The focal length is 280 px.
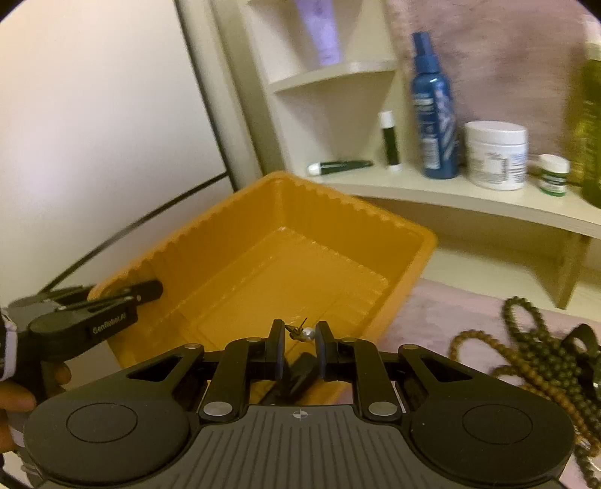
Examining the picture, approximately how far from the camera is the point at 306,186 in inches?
12.65

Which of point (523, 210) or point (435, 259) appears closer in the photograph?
point (523, 210)

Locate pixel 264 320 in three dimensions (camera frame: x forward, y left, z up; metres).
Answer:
(0.272, 0.033, -0.060)

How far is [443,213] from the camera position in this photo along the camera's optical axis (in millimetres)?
325

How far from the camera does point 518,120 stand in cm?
18.9

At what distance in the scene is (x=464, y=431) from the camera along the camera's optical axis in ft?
0.14

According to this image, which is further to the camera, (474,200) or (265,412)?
(474,200)

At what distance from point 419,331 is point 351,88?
303 millimetres

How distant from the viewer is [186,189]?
1.528 feet

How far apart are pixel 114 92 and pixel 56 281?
319 millimetres

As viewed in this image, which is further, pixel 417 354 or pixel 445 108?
pixel 445 108

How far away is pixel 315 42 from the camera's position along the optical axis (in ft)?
0.80

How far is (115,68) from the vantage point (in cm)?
30.4

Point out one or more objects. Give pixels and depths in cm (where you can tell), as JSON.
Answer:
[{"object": "dark strap", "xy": [298, 376]}, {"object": "blue spray bottle", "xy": [431, 112], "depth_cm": 21.9}, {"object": "white jar", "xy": [495, 154], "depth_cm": 18.9}, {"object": "black watch", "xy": [586, 338]}]

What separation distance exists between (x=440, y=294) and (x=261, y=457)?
10.24 inches

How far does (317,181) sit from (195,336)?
0.744 ft

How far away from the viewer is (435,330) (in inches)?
8.76

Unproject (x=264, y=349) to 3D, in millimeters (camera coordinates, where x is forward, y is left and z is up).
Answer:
(95, 12, -32)
